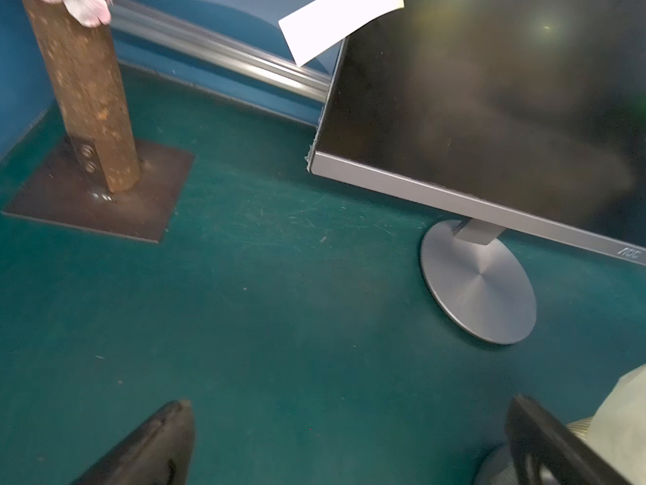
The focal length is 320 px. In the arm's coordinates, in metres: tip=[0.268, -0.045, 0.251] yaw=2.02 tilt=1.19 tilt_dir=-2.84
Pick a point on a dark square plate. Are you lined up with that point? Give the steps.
Dark square plate: pixel (59, 201)
Where the gripper would land if lowered vertically: (248, 473)
Gap right in the picture: about -0.236 m
Gap up in the picture: about 0.209 m
Picture right, in the arm's axes = (cos(yaw), sin(yaw)) = (cos(2.02), sin(2.02)) = (-0.434, 0.901)
Picture up, in the arm's axes = (-sin(yaw), cos(yaw)) = (-0.901, -0.434)
Move = gap right * picture right + gap up * picture up = -0.236 * (-0.434, 0.901) + 0.209 * (-0.901, -0.434) = (-0.086, -0.303) m
New position = tip + move = (0.268, -0.045) + (-0.086, -0.303) = (0.182, -0.348) m
Length of the move = sqrt((-0.086)^2 + (-0.303)^2) = 0.315 m
Lined up (within 0.02 m)? 0.315 >= 0.02, so no
